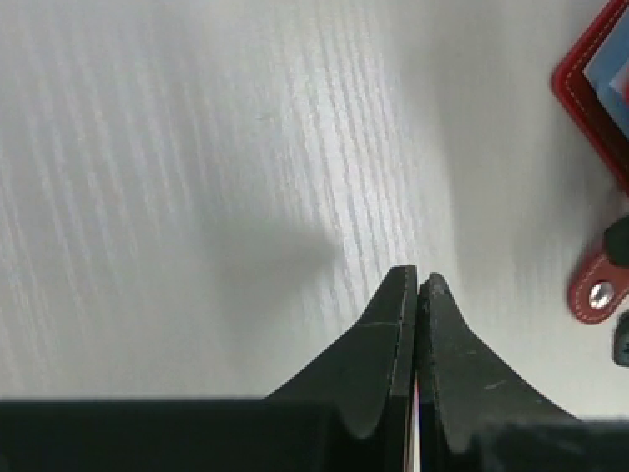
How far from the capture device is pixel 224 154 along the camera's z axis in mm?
154

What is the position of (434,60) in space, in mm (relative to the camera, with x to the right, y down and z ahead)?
(32, -46, 168)

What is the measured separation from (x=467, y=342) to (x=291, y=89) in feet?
0.269

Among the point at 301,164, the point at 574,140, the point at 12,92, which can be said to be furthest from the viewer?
the point at 574,140

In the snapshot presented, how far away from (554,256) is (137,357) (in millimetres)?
122

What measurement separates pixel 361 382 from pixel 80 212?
0.280ft

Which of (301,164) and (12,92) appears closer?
(12,92)

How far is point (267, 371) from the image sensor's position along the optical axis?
167 mm

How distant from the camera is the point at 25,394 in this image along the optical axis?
0.149 metres

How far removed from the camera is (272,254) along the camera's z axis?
0.532ft

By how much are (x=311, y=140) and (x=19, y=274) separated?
0.069m

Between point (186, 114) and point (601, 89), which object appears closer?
point (186, 114)

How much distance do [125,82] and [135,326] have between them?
0.176 ft

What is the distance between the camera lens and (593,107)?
0.183 meters

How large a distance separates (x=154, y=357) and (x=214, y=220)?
34 millimetres

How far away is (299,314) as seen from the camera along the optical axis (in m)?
0.167

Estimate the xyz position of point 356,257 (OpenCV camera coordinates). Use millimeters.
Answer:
(11, 6, 170)

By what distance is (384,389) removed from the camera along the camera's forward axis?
8.2cm

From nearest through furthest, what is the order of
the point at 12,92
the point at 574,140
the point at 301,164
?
the point at 12,92
the point at 301,164
the point at 574,140

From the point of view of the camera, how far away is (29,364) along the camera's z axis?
14.8 cm

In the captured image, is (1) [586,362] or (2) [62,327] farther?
(1) [586,362]

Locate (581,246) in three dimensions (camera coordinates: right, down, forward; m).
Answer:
(0.084, 0.003, 0.197)

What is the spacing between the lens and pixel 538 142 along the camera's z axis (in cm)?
18.4
